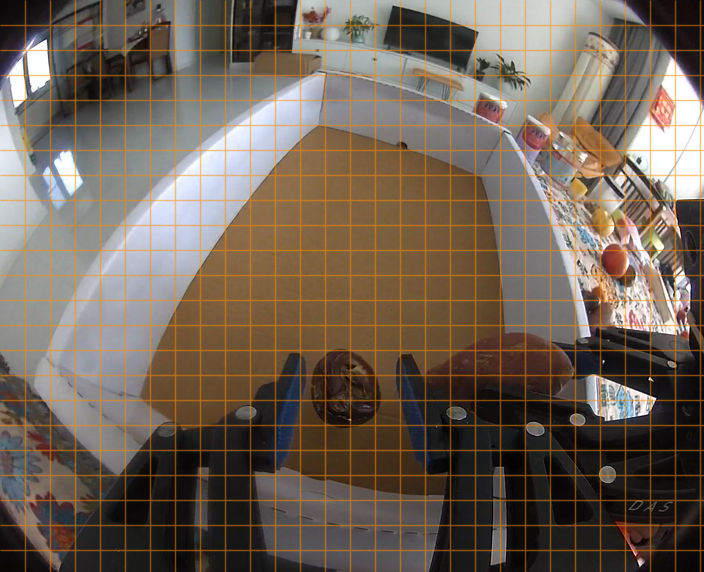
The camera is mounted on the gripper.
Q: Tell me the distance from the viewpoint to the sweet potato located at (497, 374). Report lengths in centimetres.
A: 9.6 centimetres
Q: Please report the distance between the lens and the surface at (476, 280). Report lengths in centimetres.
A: 26.5 centimetres
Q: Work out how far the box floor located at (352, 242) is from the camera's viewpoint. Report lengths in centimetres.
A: 26.3 centimetres
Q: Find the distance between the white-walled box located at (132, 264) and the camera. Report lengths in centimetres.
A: 12.7 centimetres
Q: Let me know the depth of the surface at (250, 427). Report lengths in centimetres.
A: 6.8 centimetres
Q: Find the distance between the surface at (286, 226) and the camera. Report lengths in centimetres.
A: 26.1 centimetres
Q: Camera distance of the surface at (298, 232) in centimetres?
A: 25.9 centimetres
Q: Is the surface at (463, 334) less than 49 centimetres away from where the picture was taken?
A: yes
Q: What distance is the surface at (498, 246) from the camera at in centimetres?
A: 29.8 centimetres
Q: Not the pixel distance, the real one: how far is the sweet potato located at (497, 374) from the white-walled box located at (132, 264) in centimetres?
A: 20.2 centimetres
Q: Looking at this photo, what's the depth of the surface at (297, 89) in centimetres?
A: 25.9 centimetres
